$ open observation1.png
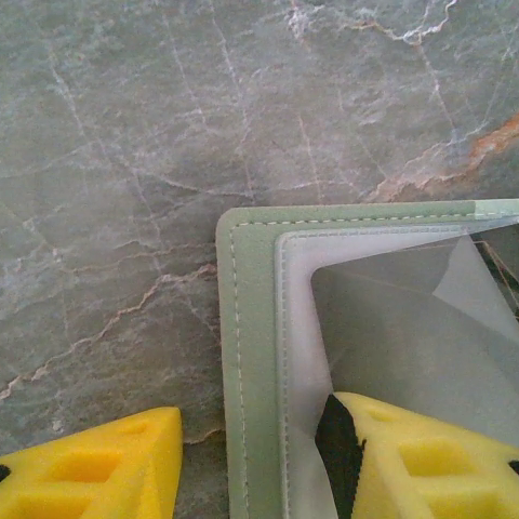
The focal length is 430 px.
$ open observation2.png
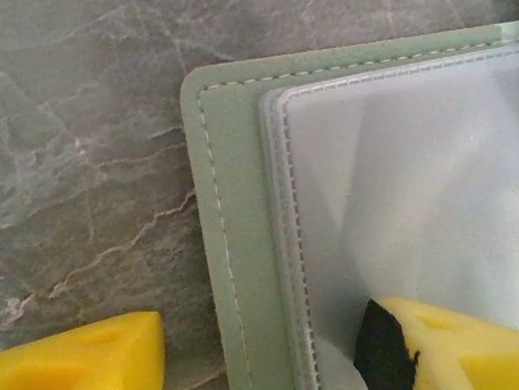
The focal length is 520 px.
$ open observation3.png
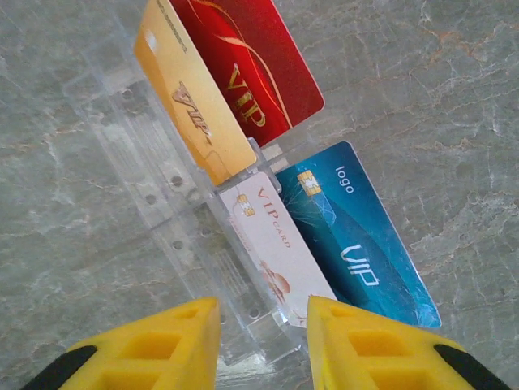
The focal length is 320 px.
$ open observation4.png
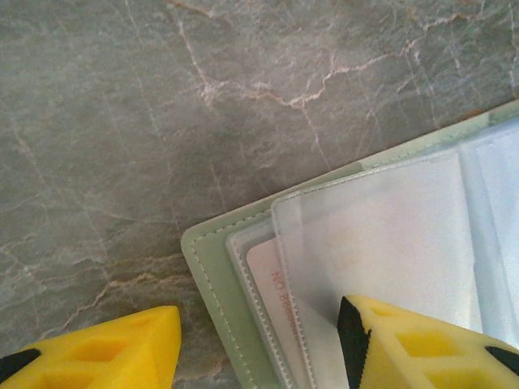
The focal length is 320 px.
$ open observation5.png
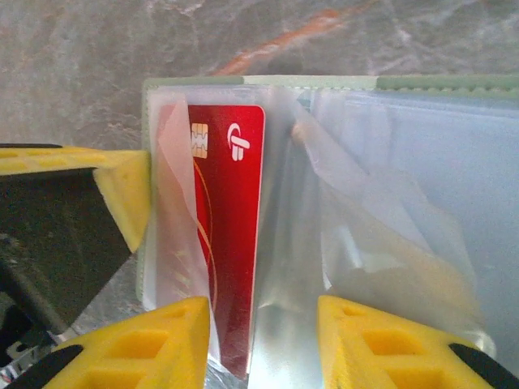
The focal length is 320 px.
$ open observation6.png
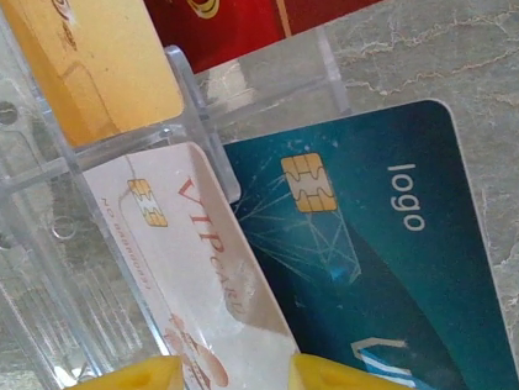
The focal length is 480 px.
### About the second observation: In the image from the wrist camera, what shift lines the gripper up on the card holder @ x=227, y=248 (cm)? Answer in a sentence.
The sideways and vertical offset from the gripper's axis to the card holder @ x=227, y=248 is 0.7 cm left and 1.4 cm up.

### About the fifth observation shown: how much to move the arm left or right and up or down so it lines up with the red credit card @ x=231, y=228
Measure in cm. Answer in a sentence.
For the TCP to aim directly at the red credit card @ x=231, y=228, the required in-plane correction is 1.1 cm left and 1.6 cm up.

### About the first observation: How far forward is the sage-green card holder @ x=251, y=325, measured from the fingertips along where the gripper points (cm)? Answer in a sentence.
The remaining forward travel before the fingers are even with the sage-green card holder @ x=251, y=325 is 0.7 cm.

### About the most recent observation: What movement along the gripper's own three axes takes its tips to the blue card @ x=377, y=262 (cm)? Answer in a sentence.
Using the gripper's own axes, the move from the fingertips to the blue card @ x=377, y=262 is 2.5 cm right, 2.5 cm up and 0.3 cm forward.

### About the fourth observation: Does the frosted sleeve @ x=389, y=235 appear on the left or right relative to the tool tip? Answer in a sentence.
The frosted sleeve @ x=389, y=235 is positioned to the gripper's right.

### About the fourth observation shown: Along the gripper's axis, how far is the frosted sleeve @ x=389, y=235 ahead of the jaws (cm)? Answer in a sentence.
The axial distance from the jaws to the frosted sleeve @ x=389, y=235 is 1.6 cm.

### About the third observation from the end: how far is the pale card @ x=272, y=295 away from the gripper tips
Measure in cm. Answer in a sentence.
The pale card @ x=272, y=295 is located 0.7 cm from the end effector's fingertips.

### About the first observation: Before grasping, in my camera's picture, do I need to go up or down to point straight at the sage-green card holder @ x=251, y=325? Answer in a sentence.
In image space, the end effector points at the sage-green card holder @ x=251, y=325 after moving up.

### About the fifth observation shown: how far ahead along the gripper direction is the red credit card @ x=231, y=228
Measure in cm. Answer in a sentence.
Measured along the approach axis, the fingertips are short of the red credit card @ x=231, y=228 by 2.1 cm.

